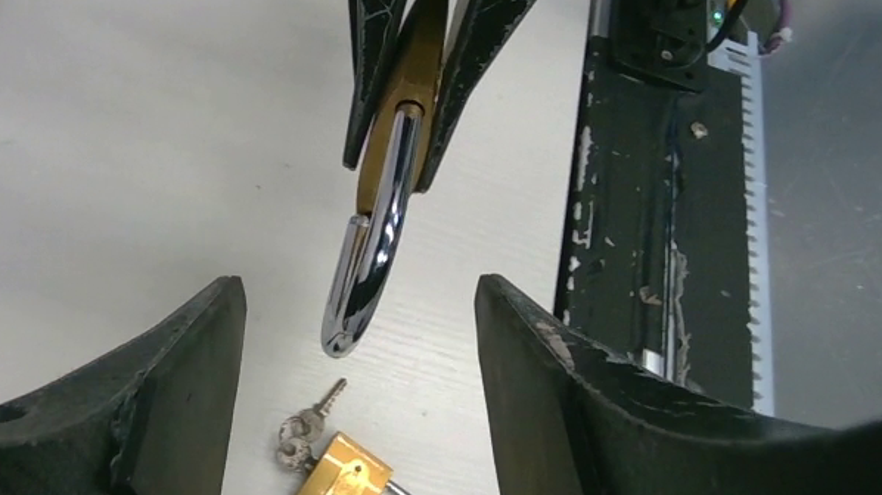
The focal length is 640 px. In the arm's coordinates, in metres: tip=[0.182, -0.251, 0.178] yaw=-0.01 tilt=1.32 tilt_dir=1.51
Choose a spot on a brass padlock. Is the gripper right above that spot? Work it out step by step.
Brass padlock: pixel (347, 483)
Going straight down, the gripper lands at: (360, 286)
Error right in the image ~ 0.019 m, ignoring height (the point only appears left of the landing spot because of the viewpoint)
Error up in the image ~ -0.039 m
Image right, in the arm's axes = (cos(yaw), sin(yaw)) = (cos(-0.01), sin(-0.01)) = (1.000, -0.010)
Image up, in the arm's axes = (-sin(yaw), cos(yaw)) = (0.010, 1.000)
Move = error right * image right + error up * image up = 0.019 * (1.000, -0.010) + (-0.039) * (0.010, 1.000) = (0.019, -0.039) m
Goal = tip + move = (0.182, -0.251) + (0.019, -0.039) = (0.201, -0.290) m
Distance to move = sqrt(0.019**2 + (-0.039)**2) = 0.043 m
Lined up (within 0.02 m)? 0.043 >= 0.02, so no
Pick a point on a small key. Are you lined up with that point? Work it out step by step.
Small key: pixel (304, 425)
Going straight down, the gripper lands at: (360, 286)
Error right in the image ~ 0.001 m
Error up in the image ~ -0.013 m
Image right, in the arm's axes = (cos(yaw), sin(yaw)) = (cos(-0.01), sin(-0.01)) = (1.000, -0.010)
Image up, in the arm's axes = (-sin(yaw), cos(yaw)) = (0.010, 1.000)
Move = error right * image right + error up * image up = 0.001 * (1.000, -0.010) + (-0.013) * (0.010, 1.000) = (0.001, -0.013) m
Goal = tip + move = (0.182, -0.251) + (0.001, -0.013) = (0.183, -0.264) m
Distance to move = sqrt(0.001**2 + (-0.013)**2) = 0.013 m
Lined up (within 0.02 m)? 0.013 < 0.02, so yes
